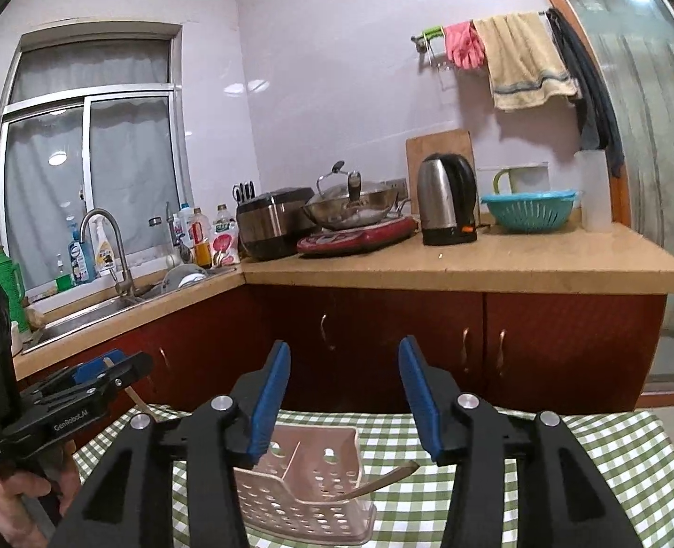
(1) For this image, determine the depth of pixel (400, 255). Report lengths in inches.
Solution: Roughly 26.5 in.
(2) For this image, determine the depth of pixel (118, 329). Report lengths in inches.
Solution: Roughly 22.7 in.
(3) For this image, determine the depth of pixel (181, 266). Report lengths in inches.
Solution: Roughly 36.3 in.
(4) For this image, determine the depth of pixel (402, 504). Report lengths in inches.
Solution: Roughly 9.7 in.
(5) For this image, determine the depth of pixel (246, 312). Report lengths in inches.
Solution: Roughly 35.9 in.
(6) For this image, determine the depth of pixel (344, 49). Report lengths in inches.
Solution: Roughly 40.0 in.
